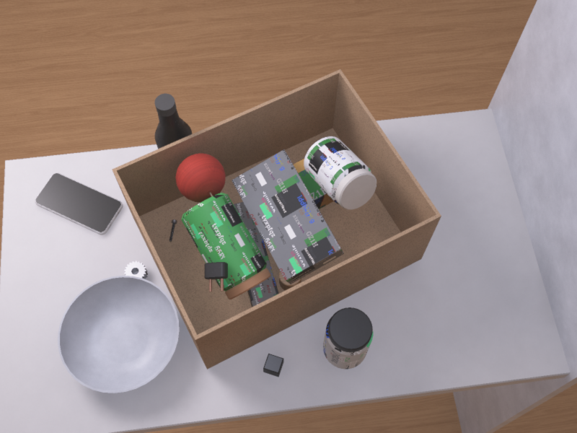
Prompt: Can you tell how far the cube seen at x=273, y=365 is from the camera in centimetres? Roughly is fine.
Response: 111

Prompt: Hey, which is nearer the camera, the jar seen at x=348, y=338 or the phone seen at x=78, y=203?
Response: jar

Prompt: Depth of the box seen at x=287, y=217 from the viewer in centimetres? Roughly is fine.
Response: 111

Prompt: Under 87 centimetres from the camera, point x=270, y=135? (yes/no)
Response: no

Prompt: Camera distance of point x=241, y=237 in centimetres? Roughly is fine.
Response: 108

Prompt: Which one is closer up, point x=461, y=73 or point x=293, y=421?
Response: point x=293, y=421

